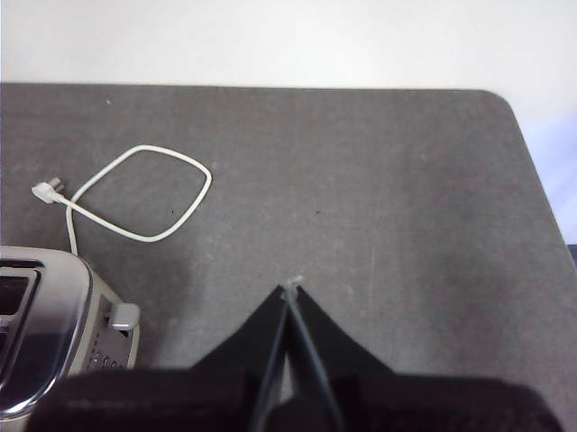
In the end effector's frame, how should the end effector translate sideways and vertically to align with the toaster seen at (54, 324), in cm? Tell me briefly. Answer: You'd move 20.9cm left and 14.5cm down.
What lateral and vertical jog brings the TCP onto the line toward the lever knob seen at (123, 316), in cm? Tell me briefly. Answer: Shift 17.1cm left and 16.9cm down.
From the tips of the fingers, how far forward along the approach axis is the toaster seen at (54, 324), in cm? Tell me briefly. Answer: That'd be 18.2cm.
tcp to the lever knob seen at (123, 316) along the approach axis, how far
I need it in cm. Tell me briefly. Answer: Looks like 22.7cm.
